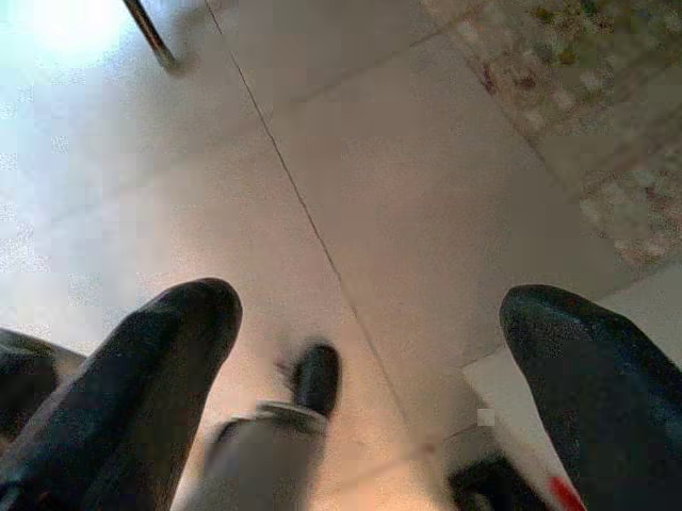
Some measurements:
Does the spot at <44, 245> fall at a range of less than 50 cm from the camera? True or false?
False
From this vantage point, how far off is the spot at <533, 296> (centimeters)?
9.0 cm
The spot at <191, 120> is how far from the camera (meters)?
0.706 m
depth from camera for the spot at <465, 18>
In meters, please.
0.707 m
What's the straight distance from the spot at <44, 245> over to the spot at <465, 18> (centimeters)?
79.4 cm
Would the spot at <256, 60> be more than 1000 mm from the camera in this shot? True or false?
False
